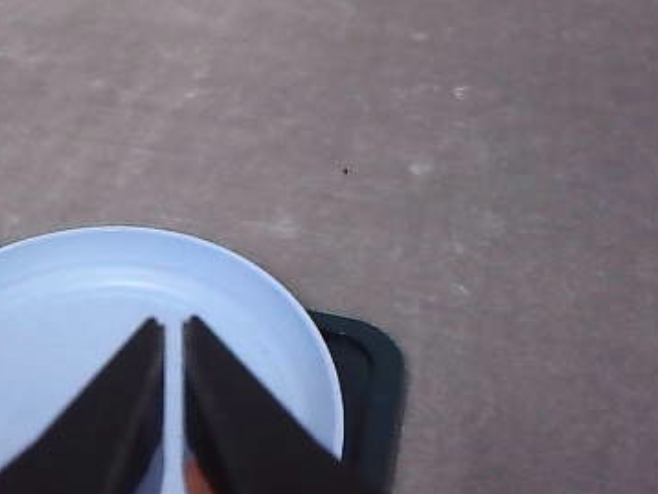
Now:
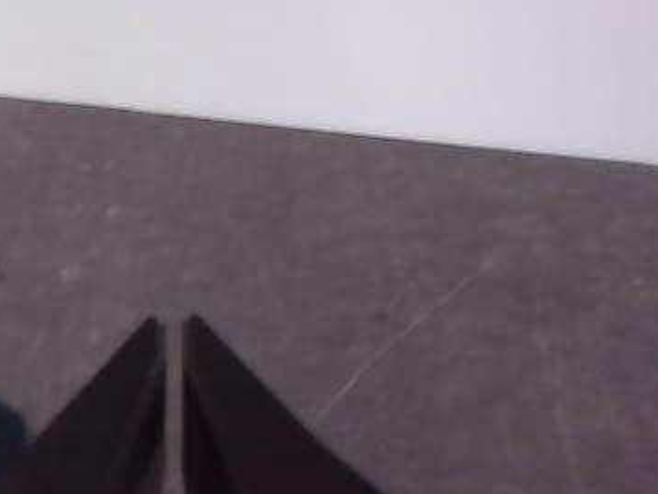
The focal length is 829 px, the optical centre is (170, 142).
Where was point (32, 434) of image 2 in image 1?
[410, 361]
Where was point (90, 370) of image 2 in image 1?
[461, 287]
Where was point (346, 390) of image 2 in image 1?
out of view
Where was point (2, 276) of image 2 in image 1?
[347, 171]
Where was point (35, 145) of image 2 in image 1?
[361, 12]
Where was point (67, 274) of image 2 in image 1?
[418, 170]
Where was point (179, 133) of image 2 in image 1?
out of view
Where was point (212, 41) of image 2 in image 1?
out of view
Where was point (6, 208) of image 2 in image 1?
[340, 90]
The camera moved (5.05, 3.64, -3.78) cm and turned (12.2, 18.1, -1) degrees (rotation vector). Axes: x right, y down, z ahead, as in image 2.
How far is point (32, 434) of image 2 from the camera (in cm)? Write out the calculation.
In image 1: (410, 361)
Lens distortion: small
Without the rotation = (410, 361) rotated by (-12.2, -18.1, 1) degrees = (144, 554)
Shift in y = 554 - 434 = 120 px
Pixels from centre = 554 - 142 = 412 px
Depth = (focal length * move down - pixels from centre * move ahead) / shift = (829 * 3.64 - 412 * (-3.78)) / 120 = (3017.56 - (-1557.36)) / 120 = 4574.92 / 120 = 38.1 cm
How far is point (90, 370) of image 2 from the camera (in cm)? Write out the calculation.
In image 1: (461, 287)
Lens distortion: small
Without the rotation = (461, 287) rotated by (-12.2, -18.1, 1) degrees = (192, 469)
Shift in x = 192 - 90 = 102 px
Pixels from centre = 192 - 170 = 22 px
Depth = (focal length * move right - pixels from centre * move ahead) / shift = (829 * 5.05 - 22 * (-3.78)) / 102 = (4186.45 - (-83.16)) / 102 = 4269.61 / 102 = 41.9 cm
